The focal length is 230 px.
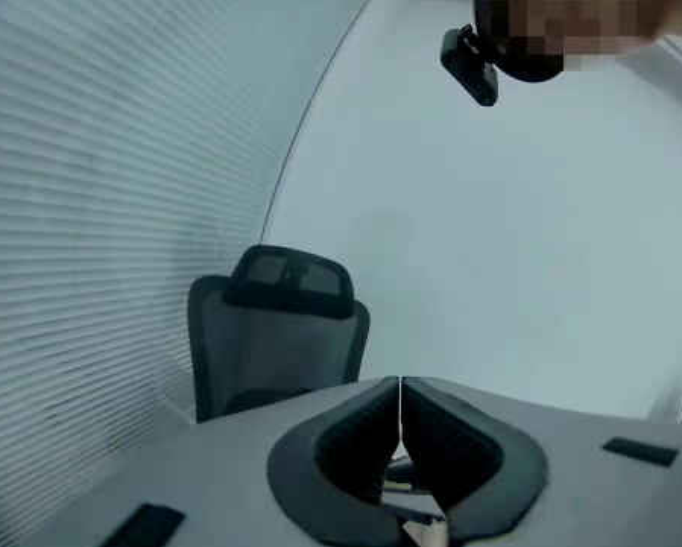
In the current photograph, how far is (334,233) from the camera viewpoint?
965 millimetres

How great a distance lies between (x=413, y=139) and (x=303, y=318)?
32.84 inches

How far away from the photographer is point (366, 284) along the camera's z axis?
93.6cm

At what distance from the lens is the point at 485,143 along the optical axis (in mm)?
747

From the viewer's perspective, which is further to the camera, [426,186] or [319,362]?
[426,186]

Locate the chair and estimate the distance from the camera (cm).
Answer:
(277, 333), 66.2 cm

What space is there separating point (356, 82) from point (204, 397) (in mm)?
1327

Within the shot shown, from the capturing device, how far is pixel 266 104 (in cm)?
60.7

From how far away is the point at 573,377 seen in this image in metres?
0.642

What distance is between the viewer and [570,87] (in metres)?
0.550

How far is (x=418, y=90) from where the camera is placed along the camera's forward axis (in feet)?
2.730

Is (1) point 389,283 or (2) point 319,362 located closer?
(2) point 319,362

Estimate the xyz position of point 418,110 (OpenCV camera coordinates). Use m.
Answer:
(0.311, -0.732, 0.837)

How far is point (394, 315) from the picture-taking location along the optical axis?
0.908 meters

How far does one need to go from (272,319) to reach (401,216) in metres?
0.609

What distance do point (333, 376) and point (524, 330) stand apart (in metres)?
0.772

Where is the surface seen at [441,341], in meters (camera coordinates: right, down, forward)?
(0.398, 0.283, 0.850)
